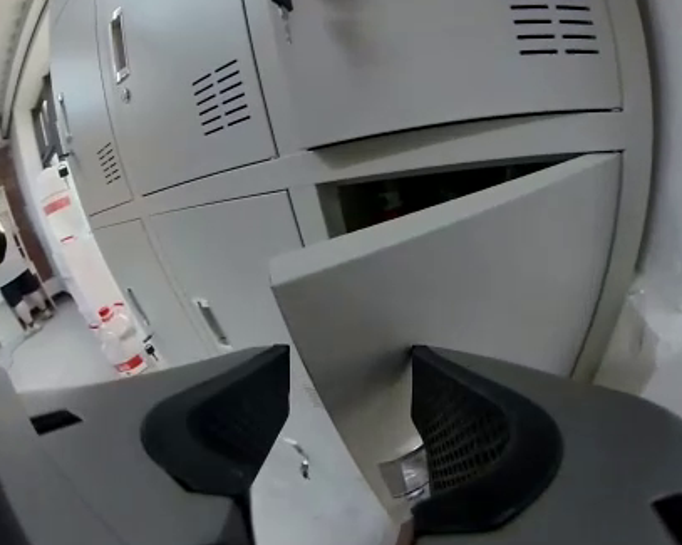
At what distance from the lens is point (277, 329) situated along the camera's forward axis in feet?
1.159

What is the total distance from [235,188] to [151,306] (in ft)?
1.391

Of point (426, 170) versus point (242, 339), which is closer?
point (426, 170)

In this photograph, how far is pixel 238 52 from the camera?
168mm

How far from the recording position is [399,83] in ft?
0.456

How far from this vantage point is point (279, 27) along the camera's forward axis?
0.136 m

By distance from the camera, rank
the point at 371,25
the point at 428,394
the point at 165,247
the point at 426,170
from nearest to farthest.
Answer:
the point at 428,394
the point at 371,25
the point at 426,170
the point at 165,247

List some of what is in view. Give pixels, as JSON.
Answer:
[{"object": "grey door", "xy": [496, 260]}]

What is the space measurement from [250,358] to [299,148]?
178mm

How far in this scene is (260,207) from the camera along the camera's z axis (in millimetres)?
252

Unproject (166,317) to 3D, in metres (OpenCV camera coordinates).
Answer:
(-0.364, 0.107, 0.490)

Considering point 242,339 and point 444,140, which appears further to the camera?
point 242,339

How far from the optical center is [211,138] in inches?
8.94

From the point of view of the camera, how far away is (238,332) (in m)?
0.399

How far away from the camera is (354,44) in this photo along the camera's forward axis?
0.131m

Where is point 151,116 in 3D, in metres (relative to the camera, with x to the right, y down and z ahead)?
(-0.244, -0.181, 0.238)

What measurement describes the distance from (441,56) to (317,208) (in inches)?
6.40

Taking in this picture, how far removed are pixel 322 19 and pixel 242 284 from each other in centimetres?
30.4
